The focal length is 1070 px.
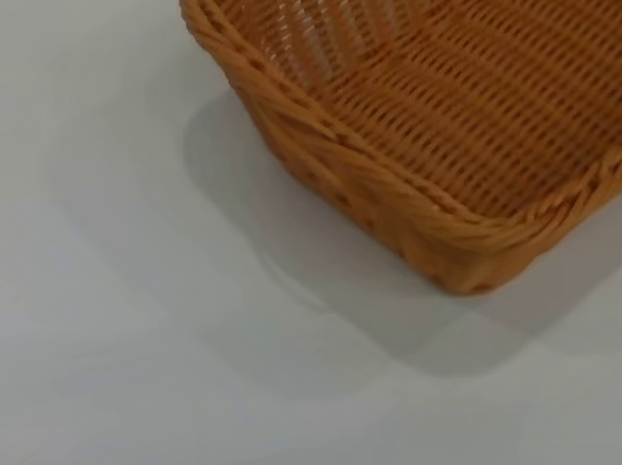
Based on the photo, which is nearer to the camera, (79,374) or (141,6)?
(79,374)

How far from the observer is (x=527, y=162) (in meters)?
0.505

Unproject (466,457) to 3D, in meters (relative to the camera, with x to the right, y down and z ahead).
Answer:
(0.061, 0.088, 0.414)

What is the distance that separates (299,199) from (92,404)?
0.431 ft

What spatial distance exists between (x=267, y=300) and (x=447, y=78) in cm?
15.6

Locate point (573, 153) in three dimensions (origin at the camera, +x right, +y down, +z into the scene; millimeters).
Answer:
(125, -38, 509)

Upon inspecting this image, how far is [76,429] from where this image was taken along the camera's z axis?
43.3 centimetres

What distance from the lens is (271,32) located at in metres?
0.507

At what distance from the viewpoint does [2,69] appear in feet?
1.826

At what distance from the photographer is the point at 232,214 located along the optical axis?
494mm

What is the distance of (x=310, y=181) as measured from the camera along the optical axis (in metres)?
0.483

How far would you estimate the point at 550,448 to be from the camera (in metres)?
0.415

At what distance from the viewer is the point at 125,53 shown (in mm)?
560

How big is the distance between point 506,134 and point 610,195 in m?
0.110

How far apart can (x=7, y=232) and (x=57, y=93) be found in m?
0.085

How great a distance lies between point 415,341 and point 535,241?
0.247 feet

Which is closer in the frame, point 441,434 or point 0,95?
point 441,434

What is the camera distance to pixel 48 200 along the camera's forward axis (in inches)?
19.85

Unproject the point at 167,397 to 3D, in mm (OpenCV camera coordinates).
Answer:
(-57, 67, 439)

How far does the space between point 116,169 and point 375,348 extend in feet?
0.507

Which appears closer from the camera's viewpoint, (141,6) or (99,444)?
(99,444)
